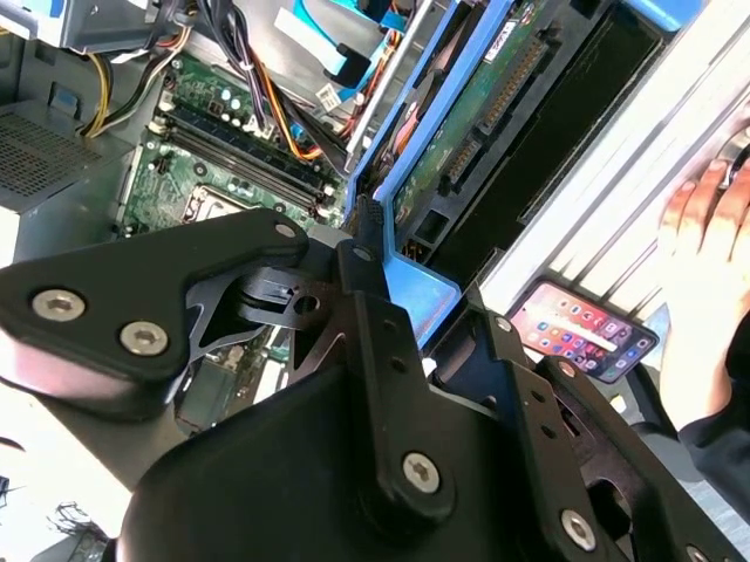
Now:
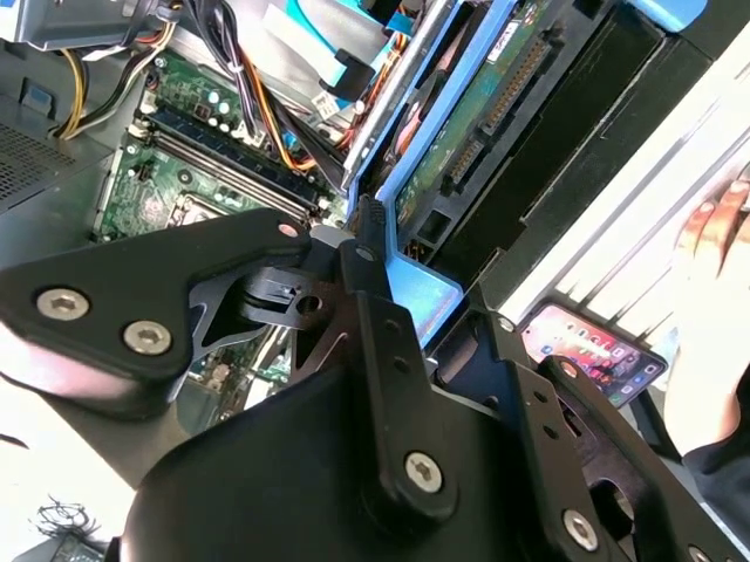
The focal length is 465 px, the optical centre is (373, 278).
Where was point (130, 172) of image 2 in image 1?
[150, 166]
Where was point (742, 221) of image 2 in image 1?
[720, 198]
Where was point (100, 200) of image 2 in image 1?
[122, 194]
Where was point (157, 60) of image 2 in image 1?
[174, 62]
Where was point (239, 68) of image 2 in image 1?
[250, 66]
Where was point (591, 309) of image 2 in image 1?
[583, 286]
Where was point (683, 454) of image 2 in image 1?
[679, 429]
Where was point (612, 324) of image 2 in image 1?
[604, 301]
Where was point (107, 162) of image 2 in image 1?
[128, 157]
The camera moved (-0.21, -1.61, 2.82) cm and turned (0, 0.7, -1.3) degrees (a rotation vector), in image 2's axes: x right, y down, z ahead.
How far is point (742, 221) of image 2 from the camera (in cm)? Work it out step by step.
In image 1: (720, 198)
Lens distortion: small
Without the rotation = (720, 198) rotated by (0, -0.7, 1.3) degrees = (713, 206)
Disparity in x = 713 − 742 = -29 px
Pixels from centre = 713 − 373 = 340 px
Depth = (focal length × move right − pixels from centre × move ahead) / disparity = (465 × (-0.21) − 340 × 2.82) / (-29) = (-97.65 − 958.8) / (-29) = -1056.45 / (-29) = 36.4 cm
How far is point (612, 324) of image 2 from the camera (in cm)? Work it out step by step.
In image 1: (604, 301)
Lens distortion: small
Without the rotation = (604, 301) rotated by (0, -0.7, 1.3) degrees = (596, 306)
Disparity in y = 306 − 324 = -18 px
Pixels from centre = 306 − 278 = 28 px
Depth = (focal length × move down − pixels from centre × move ahead) / disparity = (465 × (-1.61) − 28 × 2.82) / (-18) = (-748.65 − 78.96) / (-18) = -827.61 / (-18) = 46.0 cm
